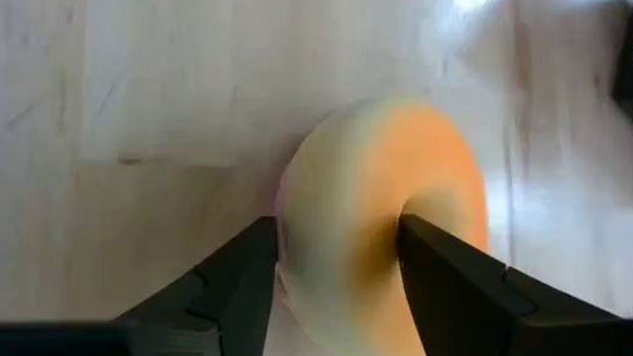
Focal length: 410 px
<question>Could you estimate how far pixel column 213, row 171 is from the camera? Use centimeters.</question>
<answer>12.5 centimeters or so.</answer>
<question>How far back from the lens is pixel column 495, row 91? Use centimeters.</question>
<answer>Looks like 19.1 centimeters.</answer>
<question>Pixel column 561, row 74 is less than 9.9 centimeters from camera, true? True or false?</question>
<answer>false</answer>
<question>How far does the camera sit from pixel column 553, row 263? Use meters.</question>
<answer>Somewhere near 0.205 meters.</answer>
